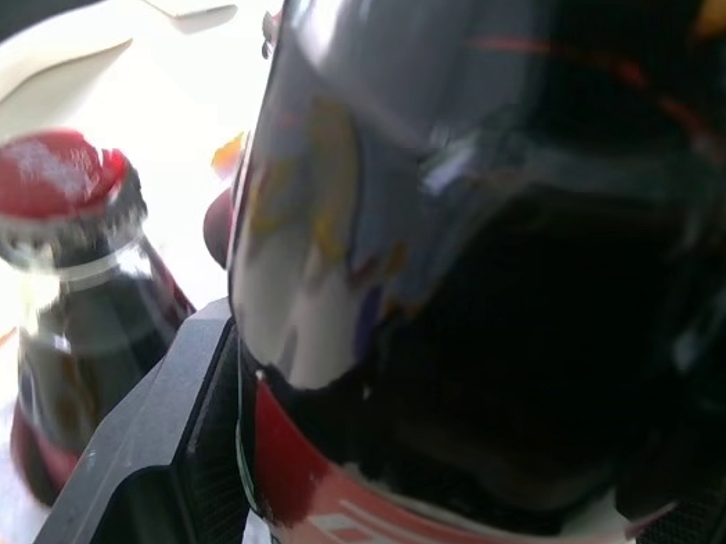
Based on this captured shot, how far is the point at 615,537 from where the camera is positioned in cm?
6.3

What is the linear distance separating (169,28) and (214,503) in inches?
19.83

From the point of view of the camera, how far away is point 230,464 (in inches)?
2.81

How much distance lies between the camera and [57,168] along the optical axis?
10.6 centimetres

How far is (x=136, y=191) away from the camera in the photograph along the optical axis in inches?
4.43

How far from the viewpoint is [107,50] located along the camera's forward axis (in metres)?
0.44

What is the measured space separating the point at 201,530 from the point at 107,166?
0.07 m

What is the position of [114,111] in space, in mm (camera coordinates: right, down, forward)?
(-179, -116, 391)

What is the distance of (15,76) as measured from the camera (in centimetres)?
36.8

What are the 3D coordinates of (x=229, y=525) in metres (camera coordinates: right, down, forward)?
(-0.017, 0.033, 0.072)

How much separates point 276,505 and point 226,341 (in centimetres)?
2.2

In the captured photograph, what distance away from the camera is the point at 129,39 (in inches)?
17.85

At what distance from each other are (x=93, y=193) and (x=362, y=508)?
0.261ft

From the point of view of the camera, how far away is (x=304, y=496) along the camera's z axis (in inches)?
2.51

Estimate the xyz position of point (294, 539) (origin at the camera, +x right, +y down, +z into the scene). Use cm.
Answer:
(-0.9, 3.5, 7.1)

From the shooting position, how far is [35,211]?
0.330ft
